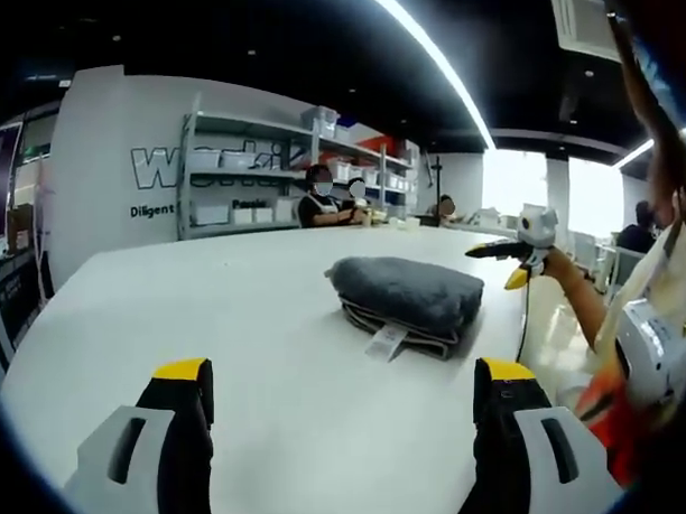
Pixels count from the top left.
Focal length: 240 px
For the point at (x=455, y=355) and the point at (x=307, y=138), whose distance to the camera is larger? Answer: The point at (x=307, y=138).
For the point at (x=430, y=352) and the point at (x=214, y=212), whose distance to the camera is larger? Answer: The point at (x=214, y=212).
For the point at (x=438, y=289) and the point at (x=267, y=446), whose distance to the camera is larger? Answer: The point at (x=438, y=289).
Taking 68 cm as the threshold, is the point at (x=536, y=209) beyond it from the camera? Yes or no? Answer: No.
